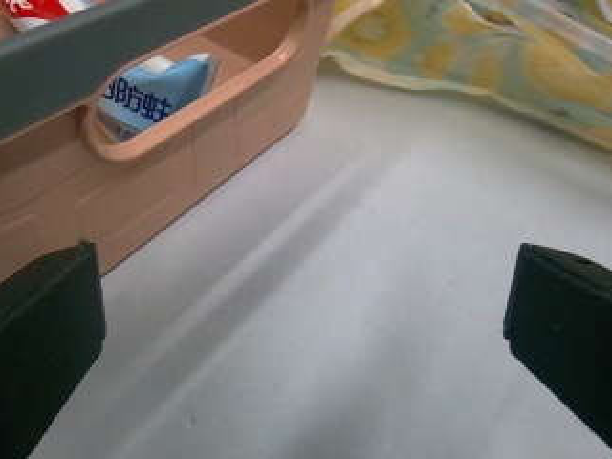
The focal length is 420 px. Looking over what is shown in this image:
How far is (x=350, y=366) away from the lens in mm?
140

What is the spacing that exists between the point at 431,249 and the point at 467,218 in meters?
0.027

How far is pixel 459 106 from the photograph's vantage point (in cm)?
23.8

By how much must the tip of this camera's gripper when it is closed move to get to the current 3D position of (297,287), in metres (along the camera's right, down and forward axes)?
(-0.002, 0.014, 0.040)

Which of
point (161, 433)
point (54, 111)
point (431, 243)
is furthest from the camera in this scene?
point (431, 243)

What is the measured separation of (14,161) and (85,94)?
0.021m

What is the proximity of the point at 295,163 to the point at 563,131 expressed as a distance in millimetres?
151

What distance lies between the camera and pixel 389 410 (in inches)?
5.24

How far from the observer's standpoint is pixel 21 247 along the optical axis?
10.1 cm

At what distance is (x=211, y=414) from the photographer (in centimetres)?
12.3

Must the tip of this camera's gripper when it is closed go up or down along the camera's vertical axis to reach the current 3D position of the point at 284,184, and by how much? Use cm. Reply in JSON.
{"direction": "up", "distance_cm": 2.7}

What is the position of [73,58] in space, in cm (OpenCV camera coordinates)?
(-4.7, -3.4, 7.9)

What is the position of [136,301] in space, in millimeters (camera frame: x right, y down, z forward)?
(-59, 25, 140)

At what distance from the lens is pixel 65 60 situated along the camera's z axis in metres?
0.078

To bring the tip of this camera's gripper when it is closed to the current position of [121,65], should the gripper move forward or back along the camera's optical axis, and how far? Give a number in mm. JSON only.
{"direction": "back", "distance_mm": 25}

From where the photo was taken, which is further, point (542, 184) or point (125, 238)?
point (542, 184)

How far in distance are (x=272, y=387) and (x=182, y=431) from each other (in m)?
0.030

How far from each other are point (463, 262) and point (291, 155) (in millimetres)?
88

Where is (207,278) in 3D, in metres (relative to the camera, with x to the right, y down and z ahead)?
(-0.036, 0.018, 0.150)

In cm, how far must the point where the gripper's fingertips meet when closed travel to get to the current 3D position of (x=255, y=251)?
5.0

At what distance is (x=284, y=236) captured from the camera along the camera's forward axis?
167mm

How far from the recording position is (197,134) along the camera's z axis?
0.135 m

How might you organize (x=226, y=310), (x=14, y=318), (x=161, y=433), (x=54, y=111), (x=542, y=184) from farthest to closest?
(x=542, y=184) → (x=226, y=310) → (x=161, y=433) → (x=54, y=111) → (x=14, y=318)

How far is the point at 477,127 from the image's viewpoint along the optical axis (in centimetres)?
22.8

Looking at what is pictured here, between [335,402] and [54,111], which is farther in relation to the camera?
[335,402]

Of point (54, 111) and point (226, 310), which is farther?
point (226, 310)
